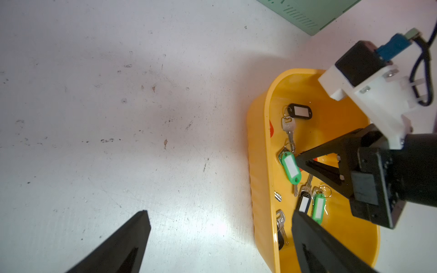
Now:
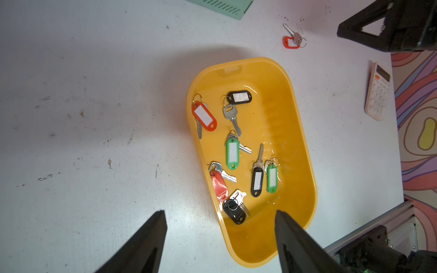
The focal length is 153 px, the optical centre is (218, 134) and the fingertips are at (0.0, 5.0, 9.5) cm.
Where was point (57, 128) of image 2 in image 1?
[130, 96]
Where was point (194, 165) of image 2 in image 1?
[241, 169]
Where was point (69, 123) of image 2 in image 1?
[141, 94]
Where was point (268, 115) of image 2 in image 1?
[325, 139]
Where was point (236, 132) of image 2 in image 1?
[290, 147]
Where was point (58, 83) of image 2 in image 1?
[142, 54]
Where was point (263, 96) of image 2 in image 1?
[325, 117]
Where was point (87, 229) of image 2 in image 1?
[129, 206]
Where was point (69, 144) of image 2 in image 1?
[135, 114]
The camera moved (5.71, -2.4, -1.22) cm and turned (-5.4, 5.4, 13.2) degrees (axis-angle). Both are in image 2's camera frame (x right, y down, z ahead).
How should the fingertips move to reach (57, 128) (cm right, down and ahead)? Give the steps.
In image 1: (130, 96)
Lens distortion: small
Without the rotation = (130, 96) rotated by (5.4, -5.4, -13.2) degrees = (99, 102)
Shift in x = 99 - 57 = 42 px
Pixels from centre = 99 - 218 = -119 px
Depth = (focal length * move right - pixels from centre * move ahead) / shift = (153 * 5.71 - (-119) * (-1.22)) / 42 = (873.63 - 145.18) / 42 = 728.45 / 42 = 17.3 cm
Right of the camera = (x - centre x) * depth / focal length = (57 - 218) * 17.3 / 153 = -18.2 cm
Down from the camera = (y - centre y) * depth / focal length = (128 - 134) * 17.3 / 153 = -0.7 cm
From the fingertips = (right, down, depth) - fingertips = (-18.2, -0.7, 17.3) - (0.0, 5.0, 9.5) = (-18.2, -5.7, 7.8) cm
Would closing now pinch that exact spot? no
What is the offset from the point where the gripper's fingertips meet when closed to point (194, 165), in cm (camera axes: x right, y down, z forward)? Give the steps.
In image 1: (241, 169)
Lens distortion: small
Without the rotation = (241, 169) rotated by (5.4, -5.4, -13.2) degrees = (232, 150)
Shift in x = 232 - 194 = 38 px
Pixels from centre = 232 - 218 = 14 px
Depth = (focal length * move right - pixels from centre * move ahead) / shift = (153 * 5.71 - 14 * (-1.22)) / 38 = (873.63 - (-17.08)) / 38 = 890.71 / 38 = 23.4 cm
Right of the camera ≈ -3.8 cm
Down from the camera ≈ 4.5 cm
From the fingertips = (right, down, depth) - fingertips = (-3.8, 4.5, 23.4) - (0.0, 5.0, 9.5) = (-3.8, -0.5, 13.9) cm
Would closing now pinch that exact spot? no
